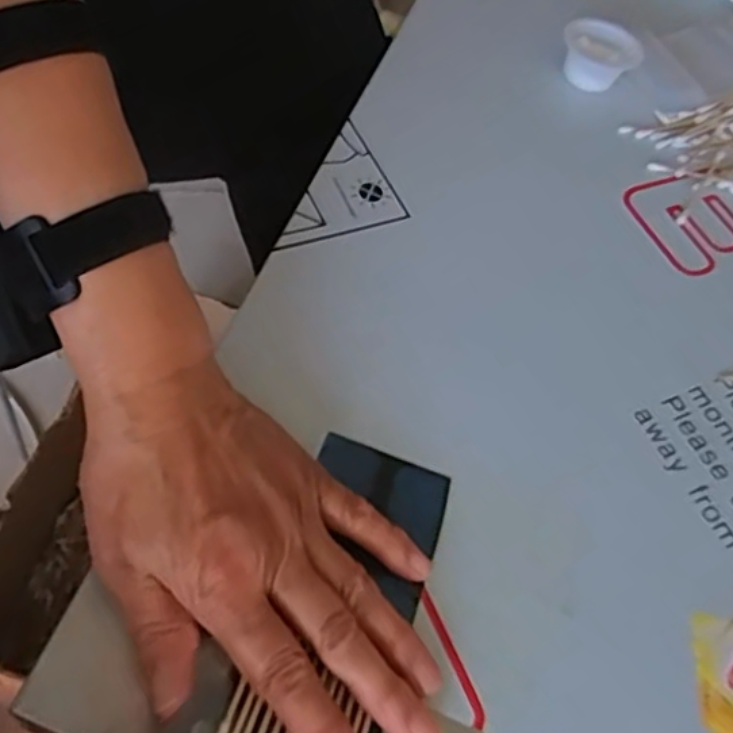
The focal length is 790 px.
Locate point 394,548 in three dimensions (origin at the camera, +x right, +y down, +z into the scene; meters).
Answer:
(0.010, 0.069, 0.334)

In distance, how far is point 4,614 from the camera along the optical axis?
2.265ft

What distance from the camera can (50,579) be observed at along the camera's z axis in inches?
28.30

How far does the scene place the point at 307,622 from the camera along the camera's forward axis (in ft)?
0.997

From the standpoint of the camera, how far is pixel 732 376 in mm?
421

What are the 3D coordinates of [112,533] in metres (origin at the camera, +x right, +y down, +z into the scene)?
(-0.092, 0.057, 0.296)

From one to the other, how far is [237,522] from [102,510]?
0.049 m

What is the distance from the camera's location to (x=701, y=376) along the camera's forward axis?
1.378 feet

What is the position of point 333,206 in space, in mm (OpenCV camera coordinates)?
(-19, -94, 435)

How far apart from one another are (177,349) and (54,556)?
501 millimetres

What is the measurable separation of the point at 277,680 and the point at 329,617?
27 mm

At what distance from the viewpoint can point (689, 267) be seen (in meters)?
0.463

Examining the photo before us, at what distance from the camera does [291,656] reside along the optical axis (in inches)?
11.70

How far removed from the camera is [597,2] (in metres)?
0.588

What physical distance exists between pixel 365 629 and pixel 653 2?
53.3 centimetres

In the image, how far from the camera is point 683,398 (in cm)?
41.3

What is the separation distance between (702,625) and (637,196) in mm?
247
